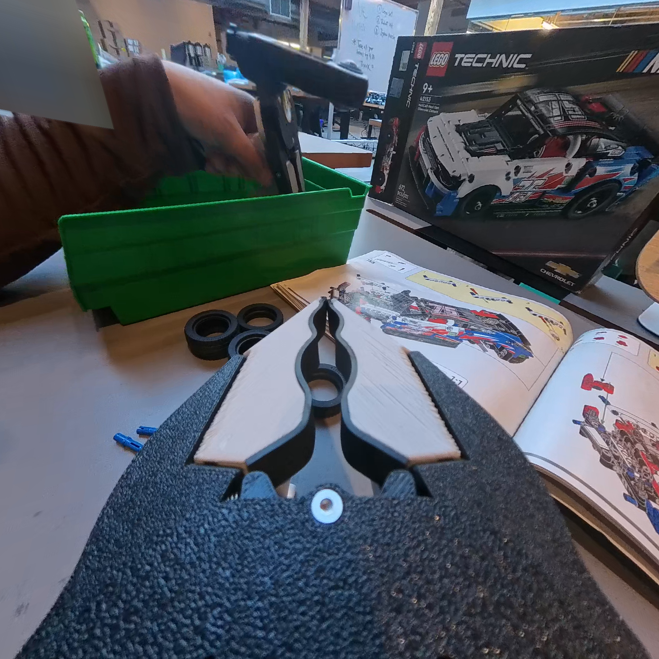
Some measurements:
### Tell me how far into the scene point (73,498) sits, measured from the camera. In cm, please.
About 15.0 centimetres from the camera.

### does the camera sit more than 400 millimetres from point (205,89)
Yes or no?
no

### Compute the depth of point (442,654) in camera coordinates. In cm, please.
3.7 centimetres, roughly.

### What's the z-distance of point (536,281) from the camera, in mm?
Close to 409 millimetres.

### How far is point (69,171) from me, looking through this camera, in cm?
The camera is 23.5 centimetres from point (69,171).

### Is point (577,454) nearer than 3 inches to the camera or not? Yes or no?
no

